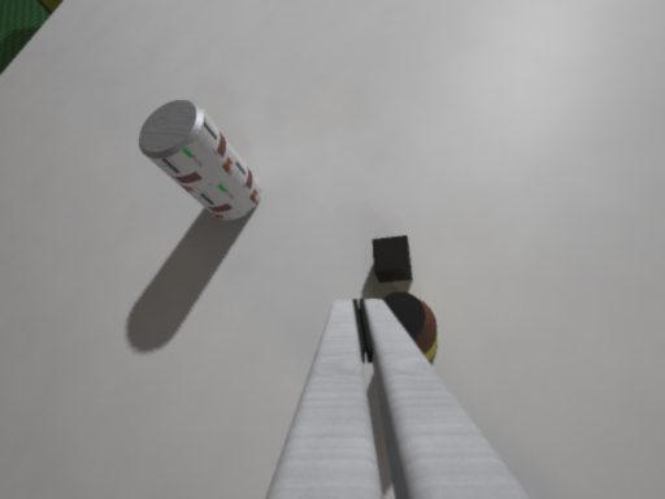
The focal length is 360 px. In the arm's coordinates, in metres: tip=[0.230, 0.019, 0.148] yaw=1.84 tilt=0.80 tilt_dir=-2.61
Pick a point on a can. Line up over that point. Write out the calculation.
Can: at (199, 159)
Where the gripper would land if lowered straight down: (393, 350)
Gap right in the image ~ -0.154 m
Gap up in the image ~ 0.171 m
Image right, in the arm's axes = (cos(yaw), sin(yaw)) = (cos(1.84), sin(1.84)) = (-0.266, 0.964)
Image up, in the arm's axes = (-sin(yaw), cos(yaw)) = (-0.964, -0.266)
Move = gap right * image right + gap up * image up = -0.154 * (-0.266, 0.964) + 0.171 * (-0.964, -0.266) = (-0.124, -0.194) m
Target = tip + move = (0.230, 0.019) + (-0.124, -0.194) = (0.106, -0.175) m
Length of the move = sqrt((-0.124)**2 + (-0.194)**2) = 0.230 m
Lined up to begin with (within 0.02 m)? 0.230 >= 0.02, so no
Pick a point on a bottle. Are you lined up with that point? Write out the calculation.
Bottle: at (414, 320)
Where the gripper would land if lowered straight down: (393, 350)
Gap right in the image ~ 0.017 m
Gap up in the image ~ 0.014 m
Image right, in the arm's axes = (cos(yaw), sin(yaw)) = (cos(1.84), sin(1.84)) = (-0.266, 0.964)
Image up, in the arm's axes = (-sin(yaw), cos(yaw)) = (-0.964, -0.266)
Move = gap right * image right + gap up * image up = 0.017 * (-0.266, 0.964) + 0.014 * (-0.964, -0.266) = (-0.018, 0.013) m
Target = tip + move = (0.230, 0.019) + (-0.018, 0.013) = (0.212, 0.032) m
Length of the move = sqrt((-0.018)**2 + 0.013**2) = 0.022 m
Lined up (within 0.02 m)? 0.022 >= 0.02, so no
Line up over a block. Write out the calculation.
Block: at (392, 259)
Where the gripper would land if lowered straight down: (393, 350)
Gap right in the image ~ 0.002 m
Gap up in the image ~ 0.082 m
Image right, in the arm's axes = (cos(yaw), sin(yaw)) = (cos(1.84), sin(1.84)) = (-0.266, 0.964)
Image up, in the arm's axes = (-sin(yaw), cos(yaw)) = (-0.964, -0.266)
Move = gap right * image right + gap up * image up = 0.002 * (-0.266, 0.964) + 0.082 * (-0.964, -0.266) = (-0.080, -0.020) m
Target = tip + move = (0.230, 0.019) + (-0.080, -0.020) = (0.150, -0.001) m
Length of the move = sqrt((-0.080)**2 + (-0.020)**2) = 0.082 m
Lined up to begin with (within 0.02 m)? 0.082 >= 0.02, so no
